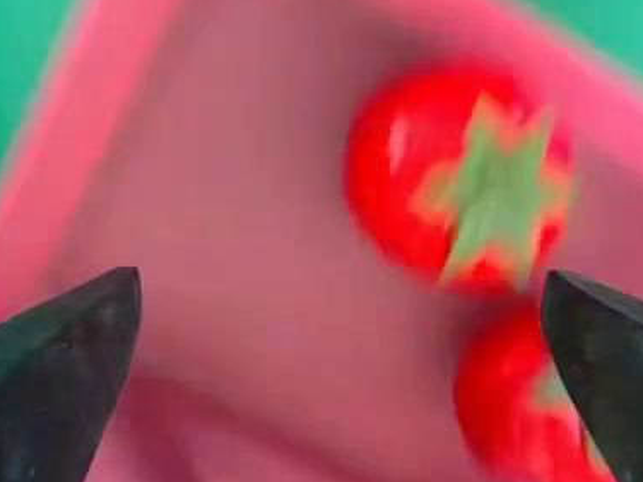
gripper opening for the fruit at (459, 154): 2.7 inches
